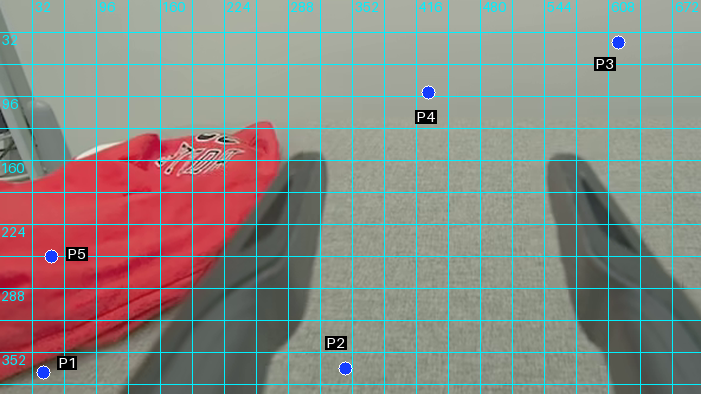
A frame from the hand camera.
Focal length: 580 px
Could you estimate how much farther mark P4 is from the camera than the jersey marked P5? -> 453mm
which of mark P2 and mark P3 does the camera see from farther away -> mark P3
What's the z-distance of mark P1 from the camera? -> 284mm
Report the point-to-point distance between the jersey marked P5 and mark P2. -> 144mm
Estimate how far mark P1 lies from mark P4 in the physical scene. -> 555mm
